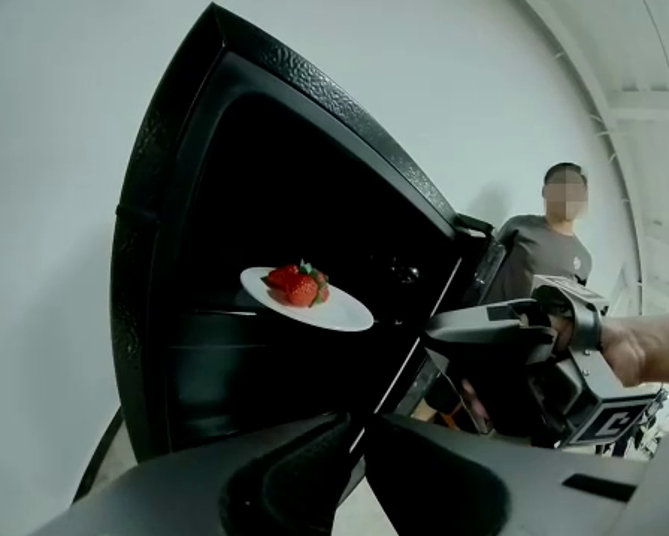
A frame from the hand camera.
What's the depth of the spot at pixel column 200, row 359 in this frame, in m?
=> 0.417 m
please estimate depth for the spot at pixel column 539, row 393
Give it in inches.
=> 4.6 in
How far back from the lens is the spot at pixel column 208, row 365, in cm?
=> 43.0 cm
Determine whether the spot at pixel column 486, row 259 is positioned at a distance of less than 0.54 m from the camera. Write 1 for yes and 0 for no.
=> 1
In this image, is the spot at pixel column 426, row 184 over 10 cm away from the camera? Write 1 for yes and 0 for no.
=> 1
